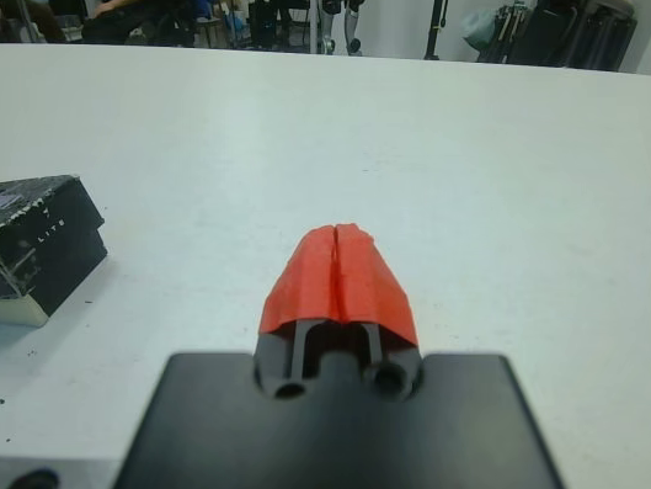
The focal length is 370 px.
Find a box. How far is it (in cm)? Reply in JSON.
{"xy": [14, 245], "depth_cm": 12.8}
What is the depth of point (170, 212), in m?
0.21
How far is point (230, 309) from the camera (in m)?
0.15
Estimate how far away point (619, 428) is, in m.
0.11
